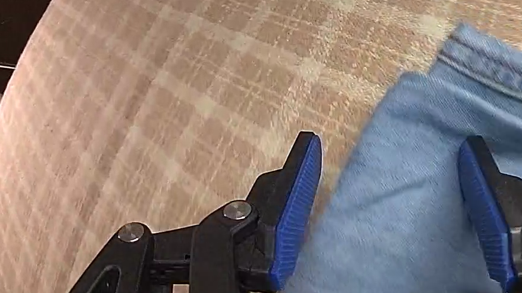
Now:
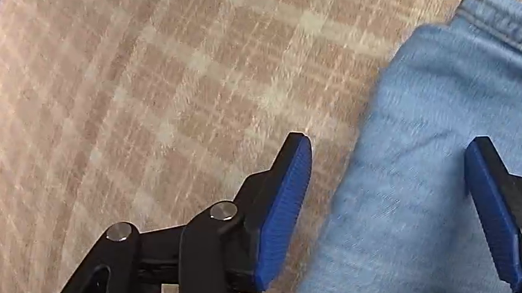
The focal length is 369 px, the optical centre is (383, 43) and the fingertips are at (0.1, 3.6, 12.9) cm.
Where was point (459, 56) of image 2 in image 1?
[438, 106]
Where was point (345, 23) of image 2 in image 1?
[341, 70]
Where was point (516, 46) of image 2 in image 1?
[498, 88]
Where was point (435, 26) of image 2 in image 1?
[417, 74]
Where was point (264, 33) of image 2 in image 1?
[266, 80]
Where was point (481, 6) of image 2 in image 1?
[457, 48]
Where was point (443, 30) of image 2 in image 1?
[422, 77]
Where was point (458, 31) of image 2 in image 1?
[436, 78]
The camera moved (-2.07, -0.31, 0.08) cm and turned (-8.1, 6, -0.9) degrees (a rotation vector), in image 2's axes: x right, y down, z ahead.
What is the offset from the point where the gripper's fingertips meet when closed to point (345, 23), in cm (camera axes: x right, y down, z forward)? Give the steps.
In image 1: (341, 70)
Lens distortion: small
Without the rotation = (341, 70) rotated by (8.1, -6, 0.9) degrees = (301, 17)
Shift in x = 301 - 345 = -44 px
Pixels from centre = 301 - 383 = -82 px
Depth = (focal length * move right - pixels from centre * move ahead) / shift = (369 * (-2.07) - (-82) * 0.08) / (-44) = (-763.83 - (-6.56)) / (-44) = -757.27 / (-44) = 17.2 cm
Right of the camera = (x - centre x) * depth / focal length = (345 - 383) * 17.2 / 369 = -1.8 cm
Down from the camera = (y - centre y) * depth / focal length = (23 - 43) * 17.2 / 369 = -0.9 cm
Offset = (right, down, depth) - fingertips = (-1.8, -0.9, 17.2) - (0.1, 3.6, 12.9) = (-1.9, -4.5, 4.3) cm
Between the fingers? no
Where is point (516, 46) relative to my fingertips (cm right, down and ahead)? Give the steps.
In image 1: (498, 88)
Lens distortion: small
Without the rotation = (498, 88) rotated by (8.1, -6, 0.9) degrees = (456, 37)
Shift in x = 456 - 516 = -60 px
Pixels from centre = 456 - 383 = 73 px
Depth = (focal length * move right - pixels from centre * move ahead) / shift = (369 * (-2.07) - 73 * 0.08) / (-60) = (-763.83 - 5.84) / (-60) = -769.67 / (-60) = 12.8 cm
Right of the camera ≈ 4.8 cm
Down from the camera ≈ 0.1 cm
Offset = (right, down, depth) - fingertips = (4.8, 0.1, 12.8) - (0.1, 3.6, 12.9) = (4.7, -3.5, -0.1) cm
Between the fingers? no
